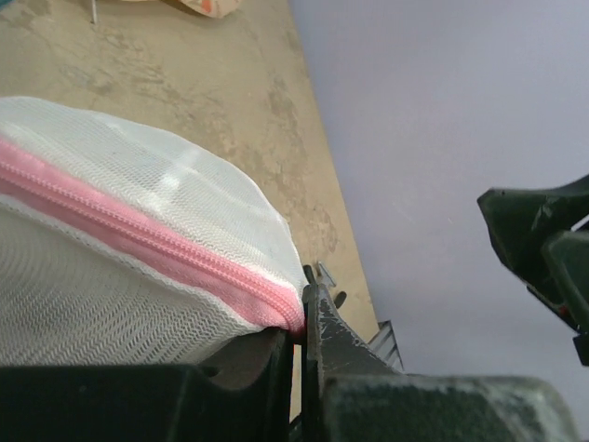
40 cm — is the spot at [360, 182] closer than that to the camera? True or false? false
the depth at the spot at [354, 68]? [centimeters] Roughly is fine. 75 cm
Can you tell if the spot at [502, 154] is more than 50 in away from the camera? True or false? false
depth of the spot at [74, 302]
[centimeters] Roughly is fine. 10 cm
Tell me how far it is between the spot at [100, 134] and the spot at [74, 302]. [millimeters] 44 mm
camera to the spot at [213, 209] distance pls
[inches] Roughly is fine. 4 in
